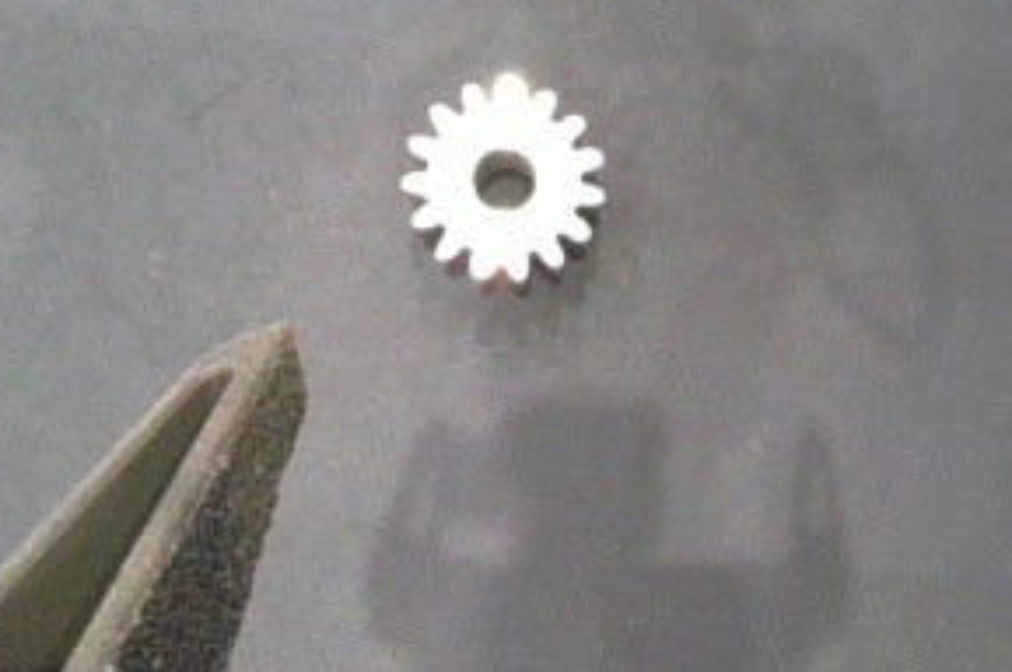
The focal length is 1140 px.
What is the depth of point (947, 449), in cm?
32.6
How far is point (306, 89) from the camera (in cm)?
30.6
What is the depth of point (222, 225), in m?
0.304
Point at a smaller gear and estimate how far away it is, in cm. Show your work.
Location: (498, 187)
Edges: (462, 113), (556, 269)
Span in pixels = √((556 - 462)² + (269 - 113)²) = 182 px
Actual span ≈ 4.6 cm
Distance = focal length × actual span / span in pixels = 1140 × 4.6 / 182 = 28.8 cm
